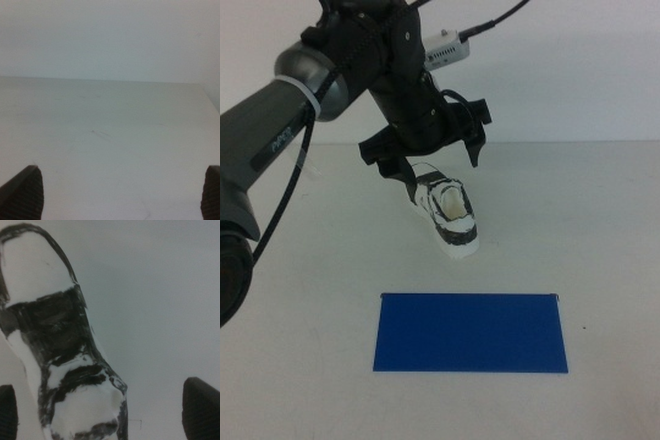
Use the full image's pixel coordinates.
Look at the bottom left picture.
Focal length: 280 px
How much more forward travel do the fingers need to be level with the shoe at pixel (52, 342) (meters)? -> 0.026
pointing at the shoe at pixel (52, 342): required horizontal and vertical move
(Unit: meters) Count right and up as positive. -> [-0.026, 0.014]
